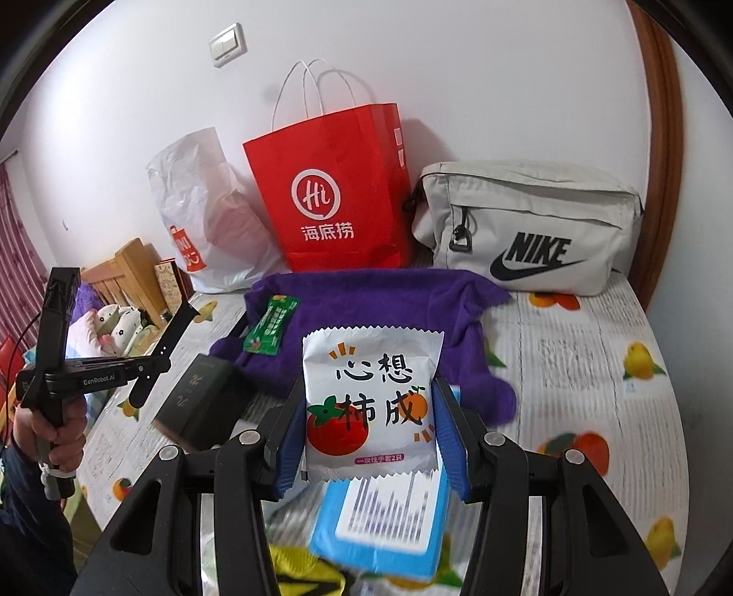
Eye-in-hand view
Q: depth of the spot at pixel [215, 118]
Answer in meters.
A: 0.445m.
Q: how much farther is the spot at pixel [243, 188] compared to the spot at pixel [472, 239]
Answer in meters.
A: 0.190m.
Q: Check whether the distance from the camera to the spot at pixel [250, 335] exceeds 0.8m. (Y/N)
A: N.
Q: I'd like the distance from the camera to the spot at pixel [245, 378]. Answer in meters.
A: 0.309m.
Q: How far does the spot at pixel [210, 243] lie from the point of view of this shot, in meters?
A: 0.421m.
